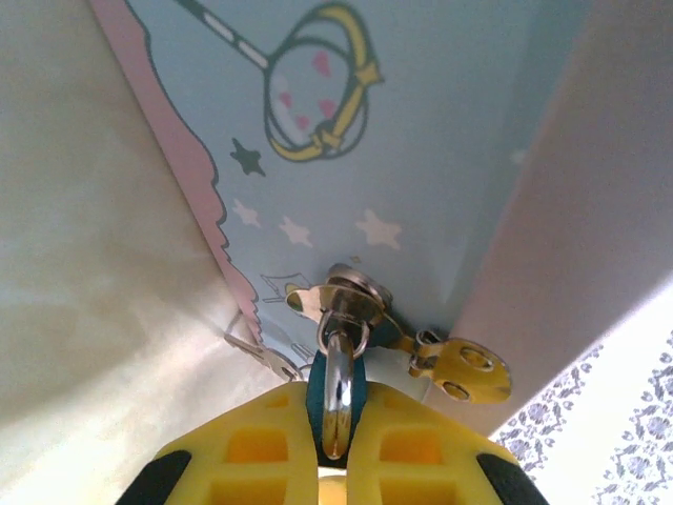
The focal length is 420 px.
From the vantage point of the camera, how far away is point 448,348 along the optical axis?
75mm

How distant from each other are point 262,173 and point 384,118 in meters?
0.025

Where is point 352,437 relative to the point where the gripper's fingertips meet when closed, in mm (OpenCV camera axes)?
(3, -3, -23)

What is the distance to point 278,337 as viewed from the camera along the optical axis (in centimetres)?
11.9

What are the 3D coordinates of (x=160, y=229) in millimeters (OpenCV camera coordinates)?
(-35, -5, 86)

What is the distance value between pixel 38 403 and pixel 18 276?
29 mm

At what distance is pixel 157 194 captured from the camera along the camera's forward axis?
81 millimetres

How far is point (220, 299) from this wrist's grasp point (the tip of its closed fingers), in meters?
0.044

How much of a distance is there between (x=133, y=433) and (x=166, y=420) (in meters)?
0.012

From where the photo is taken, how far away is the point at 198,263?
101 millimetres

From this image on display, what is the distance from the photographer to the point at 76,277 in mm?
73

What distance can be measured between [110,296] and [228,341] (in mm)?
53

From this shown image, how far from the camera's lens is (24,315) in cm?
6.8

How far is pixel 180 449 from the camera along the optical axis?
64 millimetres

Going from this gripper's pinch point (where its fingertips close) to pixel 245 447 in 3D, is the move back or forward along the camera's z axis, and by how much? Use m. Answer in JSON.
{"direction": "back", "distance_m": 0.022}

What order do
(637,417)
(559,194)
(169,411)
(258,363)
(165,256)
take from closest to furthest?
1. (559,194)
2. (165,256)
3. (169,411)
4. (258,363)
5. (637,417)

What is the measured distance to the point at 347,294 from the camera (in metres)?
0.073

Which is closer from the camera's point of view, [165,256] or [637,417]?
[165,256]

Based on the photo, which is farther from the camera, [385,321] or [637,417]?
[637,417]

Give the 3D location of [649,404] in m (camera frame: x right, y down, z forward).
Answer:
(0.440, 0.204, 0.563)

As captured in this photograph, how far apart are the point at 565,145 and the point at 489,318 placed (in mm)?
31

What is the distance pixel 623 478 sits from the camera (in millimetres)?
560

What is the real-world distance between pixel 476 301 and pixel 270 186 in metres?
0.036

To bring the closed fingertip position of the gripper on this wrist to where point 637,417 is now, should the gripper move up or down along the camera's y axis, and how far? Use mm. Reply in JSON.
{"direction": "down", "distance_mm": 188}

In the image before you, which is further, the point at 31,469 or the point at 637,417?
the point at 637,417

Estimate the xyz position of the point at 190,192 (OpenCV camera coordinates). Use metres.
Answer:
(-0.028, -0.013, 0.082)

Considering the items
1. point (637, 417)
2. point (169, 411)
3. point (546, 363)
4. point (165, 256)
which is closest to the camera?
point (546, 363)
